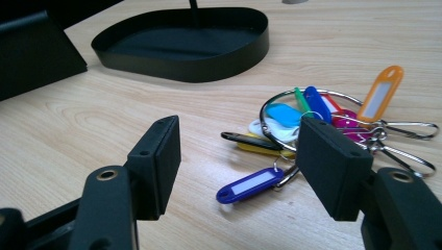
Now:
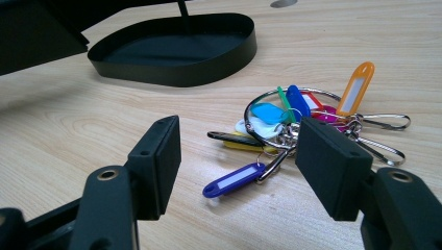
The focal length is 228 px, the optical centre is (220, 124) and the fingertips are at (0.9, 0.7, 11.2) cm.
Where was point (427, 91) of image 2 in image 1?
out of view
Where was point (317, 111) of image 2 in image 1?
[337, 116]
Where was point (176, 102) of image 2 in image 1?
[185, 98]
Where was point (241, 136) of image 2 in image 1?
[255, 138]
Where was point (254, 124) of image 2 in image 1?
[270, 126]
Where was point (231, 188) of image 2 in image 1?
[248, 194]
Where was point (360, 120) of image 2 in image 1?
[384, 127]
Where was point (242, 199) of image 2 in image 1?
[258, 206]
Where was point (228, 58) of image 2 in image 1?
[240, 55]
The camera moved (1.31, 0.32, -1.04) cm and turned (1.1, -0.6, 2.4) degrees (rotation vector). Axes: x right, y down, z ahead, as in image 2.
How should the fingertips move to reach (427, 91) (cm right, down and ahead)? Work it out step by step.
Same point in image 1: out of view, so can't triangulate
Depth ≈ 18.8 cm
Right of the camera ≈ 17.3 cm
Down from the camera ≈ -2.8 cm
Offset = (right, down, depth) − fingertips = (17.3, -2.8, 18.8) − (0.9, 0.7, 11.2) = (16.4, -3.5, 7.6) cm
Would closing now pinch that exact spot? no
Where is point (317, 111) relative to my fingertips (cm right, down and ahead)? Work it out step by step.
Same point in image 1: (337, 116)
Lens distortion: small
With the camera's turn undone = (337, 116) rotated by (-1.1, 0.6, -2.4) degrees = (340, 115)
Parallax in x = 340 − 317 = 23 px
Pixels from centre = 340 − 220 = 120 px
Depth = (focal length × move right − pixels from centre × move ahead) / parallax = (228 × 1.31 − 120 × (-1.04)) / 23 = (298.68 − (-124.8)) / 23 = 423.48 / 23 = 18.4 cm
Right of the camera = (x − centre x) × depth / focal length = (317 − 220) × 18.4 / 228 = 7.8 cm
Down from the camera = (y − centre y) × depth / focal length = (111 − 124) × 18.4 / 228 = -1.0 cm
Offset = (right, down, depth) − fingertips = (7.8, -1.0, 18.4) − (0.9, 0.7, 11.2) = (6.9, -1.7, 7.2) cm
Would closing now pinch that exact spot? no
